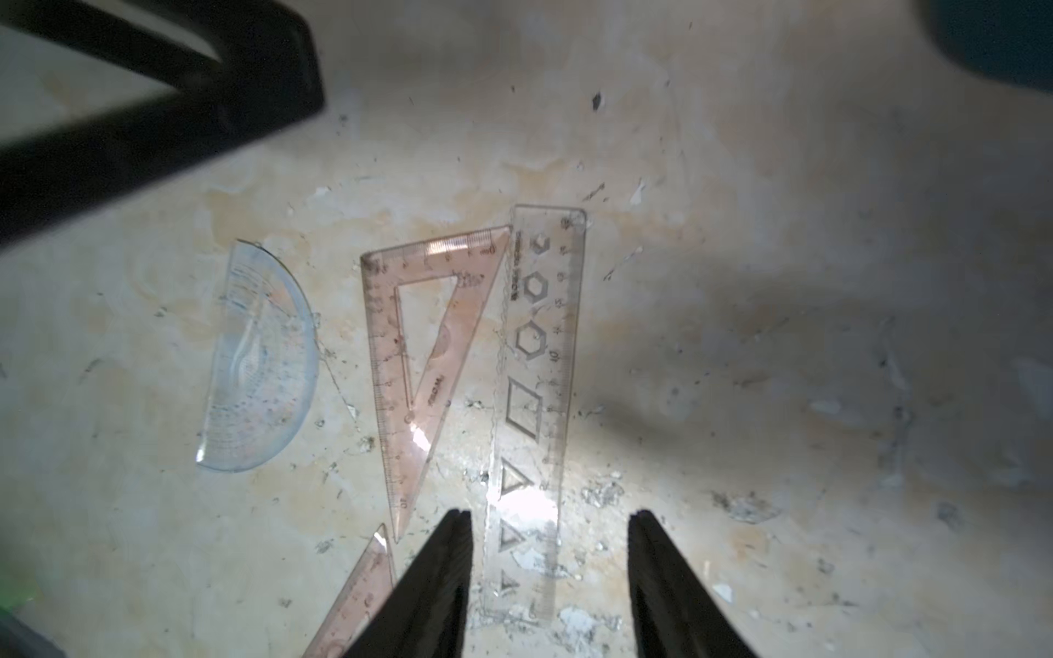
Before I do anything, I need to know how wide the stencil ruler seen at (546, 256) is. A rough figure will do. 3 cm.
